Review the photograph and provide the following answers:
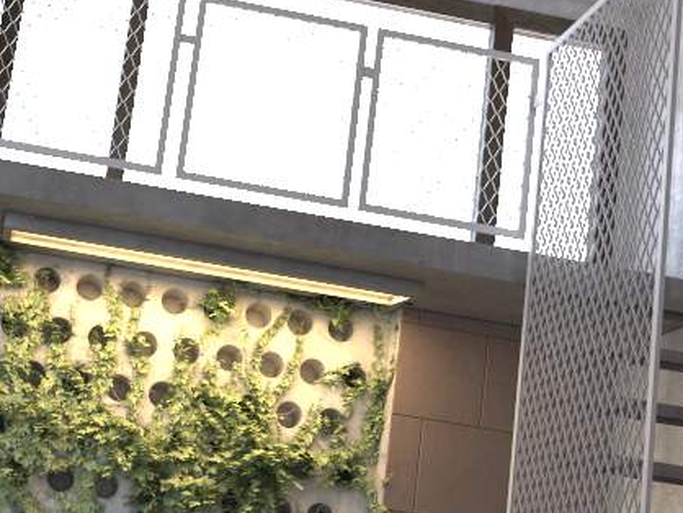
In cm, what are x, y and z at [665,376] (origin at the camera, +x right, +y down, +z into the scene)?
(165, 62, 756)

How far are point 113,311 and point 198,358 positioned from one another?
0.51m

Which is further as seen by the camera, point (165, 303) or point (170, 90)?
point (165, 303)

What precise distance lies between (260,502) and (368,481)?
618 millimetres

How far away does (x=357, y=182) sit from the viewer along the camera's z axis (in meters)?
8.01

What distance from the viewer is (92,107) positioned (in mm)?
7716

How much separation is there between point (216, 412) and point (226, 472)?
0.32m

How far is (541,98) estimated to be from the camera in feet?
23.4

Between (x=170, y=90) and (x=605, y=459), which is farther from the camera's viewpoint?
(x=170, y=90)

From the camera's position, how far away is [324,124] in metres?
8.04

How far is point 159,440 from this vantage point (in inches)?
284

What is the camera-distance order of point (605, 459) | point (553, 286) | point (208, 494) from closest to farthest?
point (605, 459) < point (553, 286) < point (208, 494)

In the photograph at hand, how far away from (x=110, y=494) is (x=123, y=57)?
93.5 inches

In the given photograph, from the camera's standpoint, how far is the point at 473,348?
7.73 m

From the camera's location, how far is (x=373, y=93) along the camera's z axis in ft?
23.1

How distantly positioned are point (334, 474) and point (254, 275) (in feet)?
3.78

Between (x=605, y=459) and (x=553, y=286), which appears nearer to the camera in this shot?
(x=605, y=459)

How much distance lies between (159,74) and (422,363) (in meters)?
2.13

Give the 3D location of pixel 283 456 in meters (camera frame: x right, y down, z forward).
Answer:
(-0.30, 1.04, 7.39)

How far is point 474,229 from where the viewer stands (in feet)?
23.0

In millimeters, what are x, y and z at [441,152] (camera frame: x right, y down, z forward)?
(552, -575, 8188)

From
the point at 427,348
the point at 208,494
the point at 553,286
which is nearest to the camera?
the point at 553,286

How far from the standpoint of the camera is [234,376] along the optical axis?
754cm
